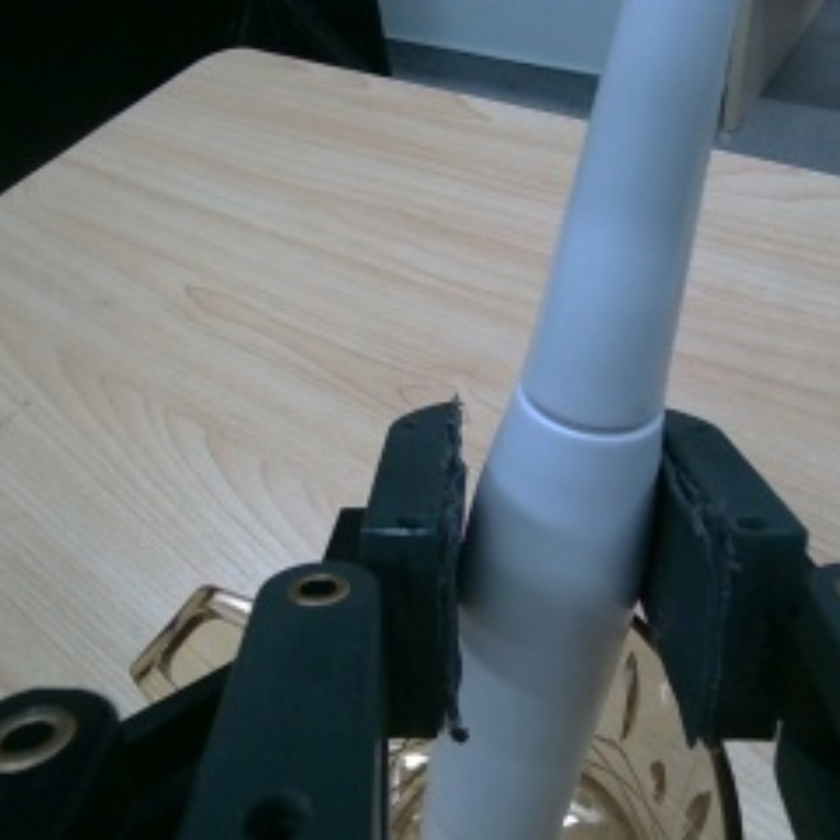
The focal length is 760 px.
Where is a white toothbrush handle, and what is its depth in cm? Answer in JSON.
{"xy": [607, 330], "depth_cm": 7.8}
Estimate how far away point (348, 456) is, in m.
0.265
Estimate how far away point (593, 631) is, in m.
0.090
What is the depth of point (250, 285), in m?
0.331
